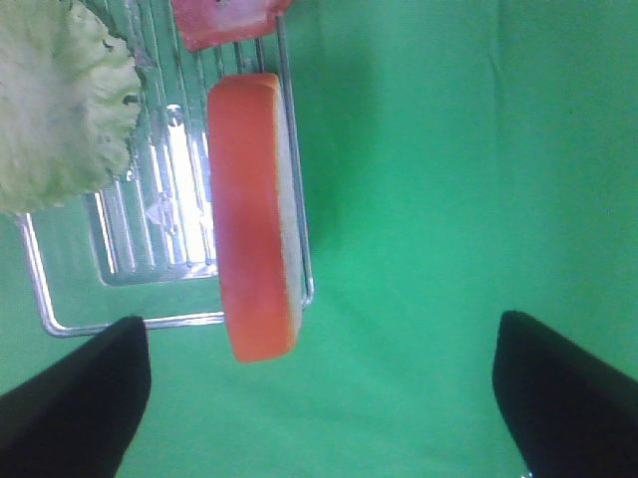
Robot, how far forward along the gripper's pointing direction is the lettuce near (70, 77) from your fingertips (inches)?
7 in in the pointing direction.
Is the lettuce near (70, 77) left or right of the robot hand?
Left!
